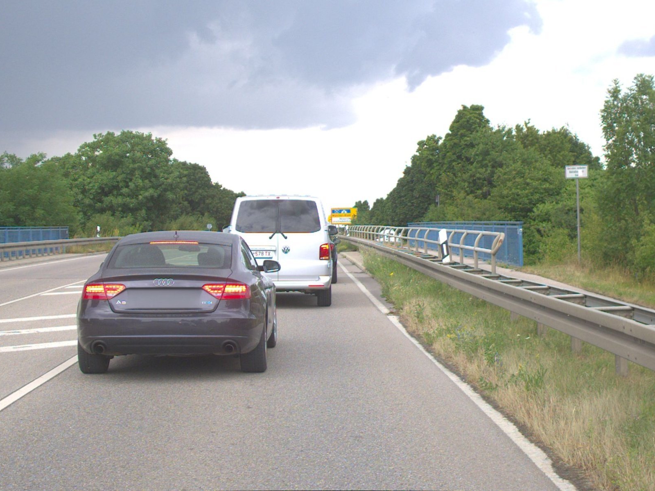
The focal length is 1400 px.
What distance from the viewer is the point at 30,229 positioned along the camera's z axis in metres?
56.8

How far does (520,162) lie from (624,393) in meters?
62.2

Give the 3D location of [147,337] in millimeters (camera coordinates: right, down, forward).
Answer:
(-1636, 835, 12759)

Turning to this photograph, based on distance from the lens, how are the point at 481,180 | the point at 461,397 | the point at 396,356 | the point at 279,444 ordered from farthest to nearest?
the point at 481,180 → the point at 396,356 → the point at 461,397 → the point at 279,444

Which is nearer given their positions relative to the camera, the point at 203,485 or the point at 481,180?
the point at 203,485

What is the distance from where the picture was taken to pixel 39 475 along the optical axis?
27.7ft

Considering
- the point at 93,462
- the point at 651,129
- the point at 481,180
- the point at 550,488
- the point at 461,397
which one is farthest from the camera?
the point at 481,180

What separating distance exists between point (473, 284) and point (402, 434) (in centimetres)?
1060

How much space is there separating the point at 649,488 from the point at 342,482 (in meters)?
1.89

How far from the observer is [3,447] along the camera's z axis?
31.0 ft

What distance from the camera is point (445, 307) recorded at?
19709mm

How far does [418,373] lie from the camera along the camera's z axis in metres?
13.7

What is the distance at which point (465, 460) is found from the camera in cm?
885

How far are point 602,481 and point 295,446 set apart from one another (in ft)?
7.88

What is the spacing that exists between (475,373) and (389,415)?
275 cm

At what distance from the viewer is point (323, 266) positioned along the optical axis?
942 inches

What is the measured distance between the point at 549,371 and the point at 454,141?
63.7 metres

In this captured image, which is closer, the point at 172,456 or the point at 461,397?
the point at 172,456

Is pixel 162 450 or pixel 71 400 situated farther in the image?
pixel 71 400

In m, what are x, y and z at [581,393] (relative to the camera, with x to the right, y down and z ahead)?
(1.92, 1.11, 10.59)

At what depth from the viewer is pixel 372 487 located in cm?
801

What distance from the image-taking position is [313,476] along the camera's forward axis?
836cm

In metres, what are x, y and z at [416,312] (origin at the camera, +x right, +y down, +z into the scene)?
(1.38, 1.04, 21.75)
